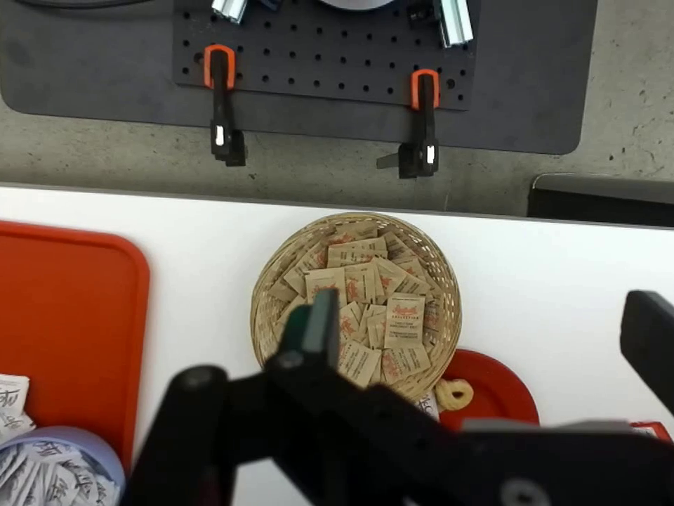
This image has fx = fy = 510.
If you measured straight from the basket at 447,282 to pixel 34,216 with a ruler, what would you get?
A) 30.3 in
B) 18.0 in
B
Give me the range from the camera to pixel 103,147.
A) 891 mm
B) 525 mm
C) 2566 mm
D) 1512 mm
D
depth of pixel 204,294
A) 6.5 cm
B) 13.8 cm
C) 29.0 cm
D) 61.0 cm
D
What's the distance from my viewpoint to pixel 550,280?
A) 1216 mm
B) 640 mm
B
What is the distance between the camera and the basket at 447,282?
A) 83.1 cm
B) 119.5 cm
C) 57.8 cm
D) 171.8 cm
C
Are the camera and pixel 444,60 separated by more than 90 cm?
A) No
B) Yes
A
